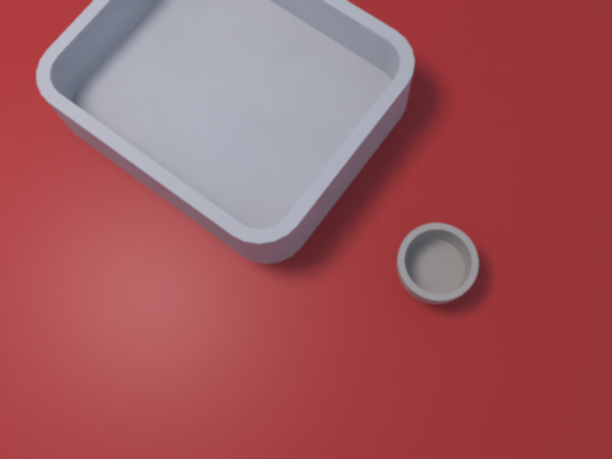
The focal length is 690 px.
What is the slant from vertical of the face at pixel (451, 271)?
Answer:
90°
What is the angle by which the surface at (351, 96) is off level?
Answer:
0°
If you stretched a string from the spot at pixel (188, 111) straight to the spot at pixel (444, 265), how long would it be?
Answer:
7 in
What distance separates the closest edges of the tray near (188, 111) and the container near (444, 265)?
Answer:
2 in
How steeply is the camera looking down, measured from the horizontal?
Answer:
73°
